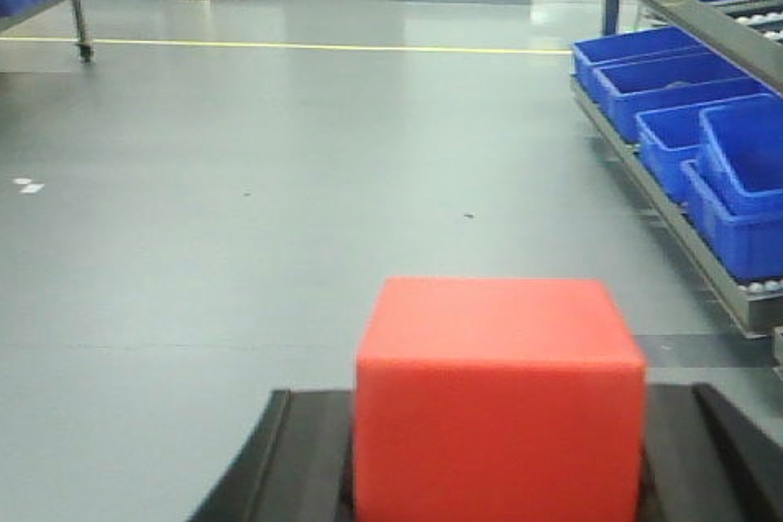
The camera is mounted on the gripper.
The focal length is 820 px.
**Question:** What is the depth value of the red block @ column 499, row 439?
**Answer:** 0.110 m

